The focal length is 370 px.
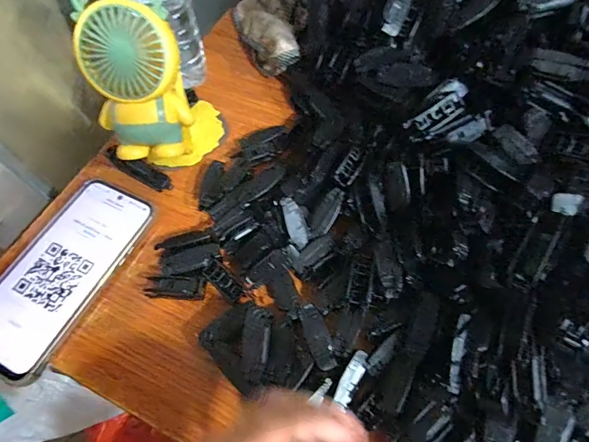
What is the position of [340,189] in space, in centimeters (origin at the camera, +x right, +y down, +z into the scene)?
(3.9, -2.6, 30.7)

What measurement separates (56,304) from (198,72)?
0.283m

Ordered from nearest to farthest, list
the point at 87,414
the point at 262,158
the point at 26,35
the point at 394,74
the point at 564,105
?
1. the point at 564,105
2. the point at 394,74
3. the point at 262,158
4. the point at 26,35
5. the point at 87,414

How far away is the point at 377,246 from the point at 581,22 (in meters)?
0.222

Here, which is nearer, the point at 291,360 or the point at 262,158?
the point at 291,360

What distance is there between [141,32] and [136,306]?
20.6 centimetres

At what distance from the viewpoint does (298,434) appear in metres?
0.162

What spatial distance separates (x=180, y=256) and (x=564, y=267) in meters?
0.278

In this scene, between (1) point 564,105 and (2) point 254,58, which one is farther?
(2) point 254,58

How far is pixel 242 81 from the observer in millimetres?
422

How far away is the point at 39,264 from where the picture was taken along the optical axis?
308mm

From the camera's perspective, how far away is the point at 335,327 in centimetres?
27.2

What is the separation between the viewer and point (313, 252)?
29.8 cm

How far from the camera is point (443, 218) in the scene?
10.76 inches

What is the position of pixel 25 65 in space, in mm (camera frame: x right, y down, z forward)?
(-342, -198, 469)

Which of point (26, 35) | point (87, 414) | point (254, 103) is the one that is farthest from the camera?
point (87, 414)

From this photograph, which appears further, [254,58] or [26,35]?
[26,35]

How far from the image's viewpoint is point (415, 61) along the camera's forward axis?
12.21 inches

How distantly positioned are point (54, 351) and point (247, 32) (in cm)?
37.9

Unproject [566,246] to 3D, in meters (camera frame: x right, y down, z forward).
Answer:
(0.180, 0.017, 0.244)

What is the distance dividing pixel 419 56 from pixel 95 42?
0.812 feet

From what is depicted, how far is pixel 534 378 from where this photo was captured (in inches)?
8.54

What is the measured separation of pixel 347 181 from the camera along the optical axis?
0.305m
